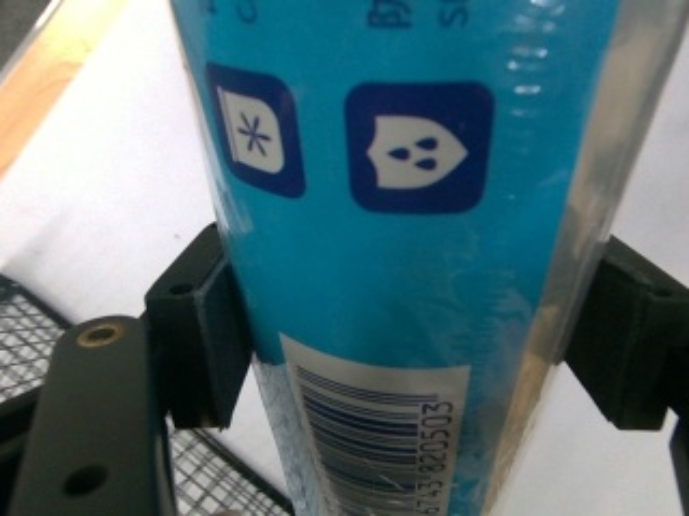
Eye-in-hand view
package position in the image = (x=399, y=216)
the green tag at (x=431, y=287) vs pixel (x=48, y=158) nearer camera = green tag not visible
